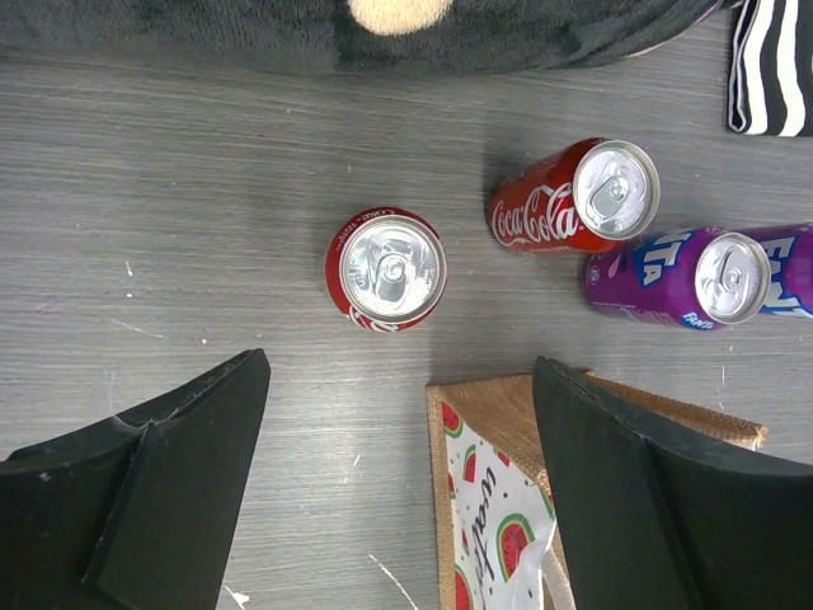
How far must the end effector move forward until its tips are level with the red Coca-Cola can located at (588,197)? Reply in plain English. The fingertips would draw level with the red Coca-Cola can located at (588,197) after a forward move of 13.4 centimeters.
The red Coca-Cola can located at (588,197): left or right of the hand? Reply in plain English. The lateral correction needed for the red Coca-Cola can located at (588,197) is to the right.
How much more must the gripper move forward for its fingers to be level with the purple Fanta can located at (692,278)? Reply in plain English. The approach-axis offset between the TCP and the purple Fanta can located at (692,278) is 11.3 centimeters.
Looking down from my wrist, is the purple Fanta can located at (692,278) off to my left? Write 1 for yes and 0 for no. 0
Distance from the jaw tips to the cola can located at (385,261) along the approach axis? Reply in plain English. Along the tool axis, the cola can located at (385,261) sits beyond the tool tip by 9.1 centimeters.
